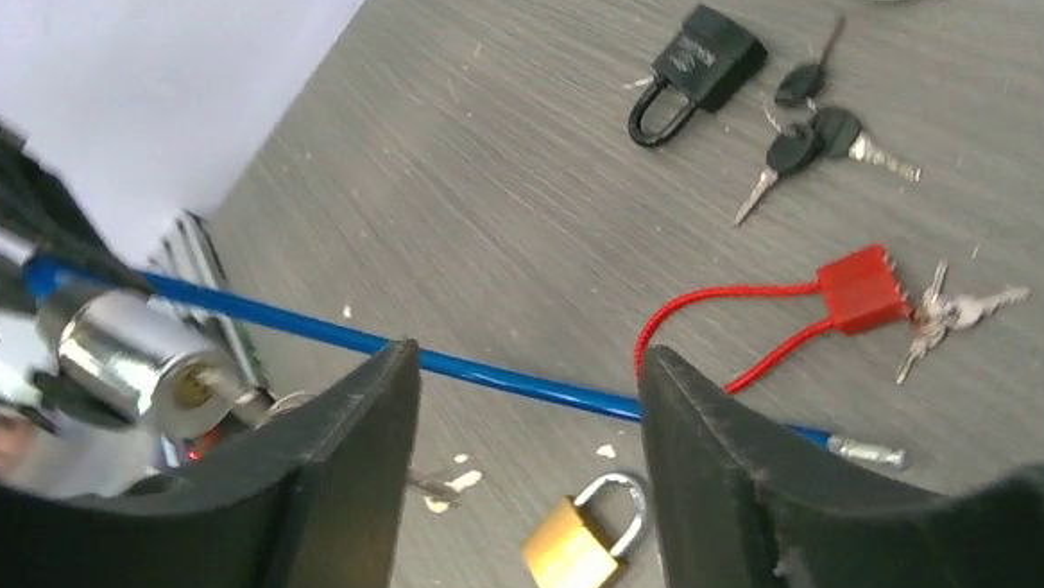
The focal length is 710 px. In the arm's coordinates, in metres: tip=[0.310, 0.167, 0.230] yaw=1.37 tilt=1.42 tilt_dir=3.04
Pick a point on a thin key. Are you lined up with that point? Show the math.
Thin key: at (801, 86)
Where the gripper would land, going straight down: (820, 516)
Offset right in the picture ≈ 0.038 m, after correcting for the viewing angle (in raw pixels, the point is left of the landing spot)
Offset up in the picture ≈ 0.215 m
Picture right, in the arm's axes = (cos(yaw), sin(yaw)) = (cos(1.37), sin(1.37)) = (0.199, 0.980)
Picture up, in the arm's axes = (-sin(yaw), cos(yaw)) = (-0.980, 0.199)
Move = offset right · picture right + offset up · picture up = 0.038 · (0.199, 0.980) + 0.215 · (-0.980, 0.199) = (-0.203, 0.080) m
New position = tip + move = (0.310, 0.167) + (-0.203, 0.080) = (0.107, 0.247) m
Length of the move = √((-0.203)² + 0.080²) = 0.218 m
Lined up (within 0.02 m)? 0.218 ≥ 0.02, so no
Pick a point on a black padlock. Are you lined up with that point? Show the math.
Black padlock: at (713, 58)
Where the gripper would land, going straight down: (820, 516)
Offset right in the picture ≈ -0.001 m
Offset up in the picture ≈ 0.248 m
Picture right, in the arm's axes = (cos(yaw), sin(yaw)) = (cos(1.37), sin(1.37)) = (0.199, 0.980)
Picture up, in the arm's axes = (-sin(yaw), cos(yaw)) = (-0.980, 0.199)
Move = offset right · picture right + offset up · picture up = -0.001 · (0.199, 0.980) + 0.248 · (-0.980, 0.199) = (-0.243, 0.048) m
New position = tip + move = (0.310, 0.167) + (-0.243, 0.048) = (0.067, 0.215) m
Length of the move = √((-0.243)² + 0.048²) = 0.248 m
Lined up (within 0.02 m)? 0.248 ≥ 0.02, so no
